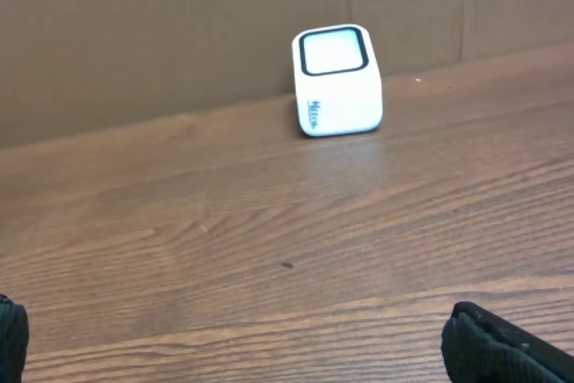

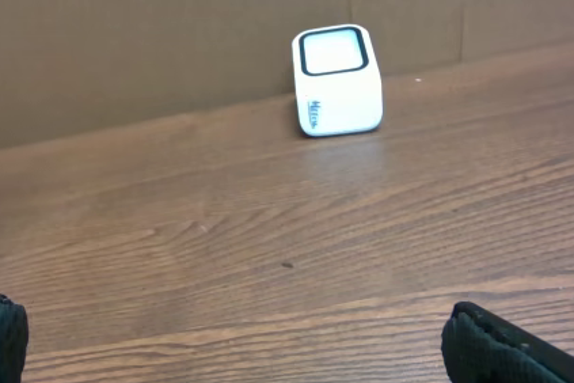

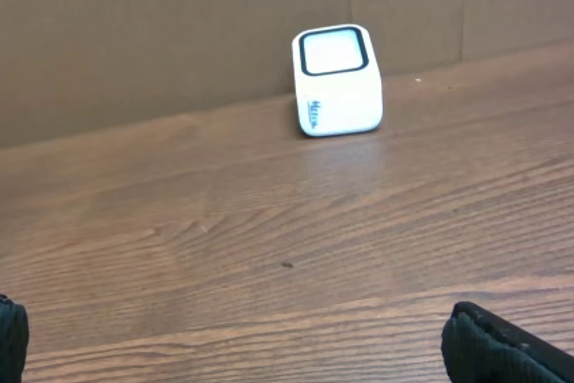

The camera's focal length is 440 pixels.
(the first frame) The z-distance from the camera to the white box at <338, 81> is 0.471 meters.
